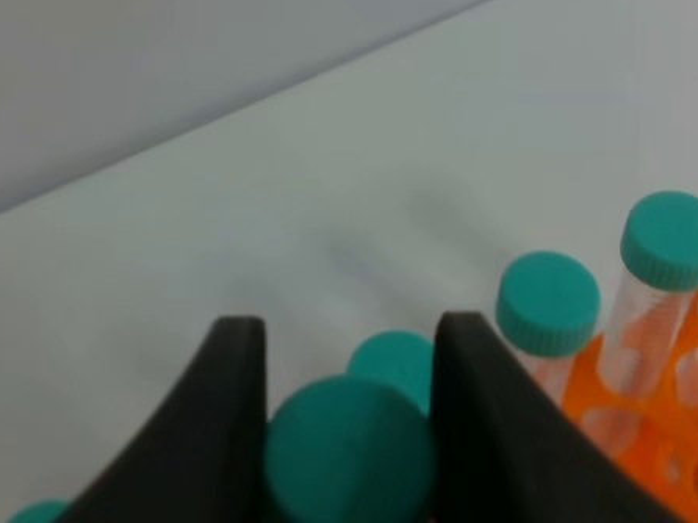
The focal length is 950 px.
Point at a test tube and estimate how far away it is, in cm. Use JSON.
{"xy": [673, 232], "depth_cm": 22.8}
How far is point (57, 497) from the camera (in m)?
0.32
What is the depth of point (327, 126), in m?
0.45
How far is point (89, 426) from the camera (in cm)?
33.9
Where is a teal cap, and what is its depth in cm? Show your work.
Location: (548, 295)
Endpoints: (547, 252), (547, 356)
Apparent size = 356 - 252 = 104 px
True size ≈ 2.5 cm
Distance from the camera = focal length × true size / apparent size = 950 × 2.5 / 104 = 22.8 cm
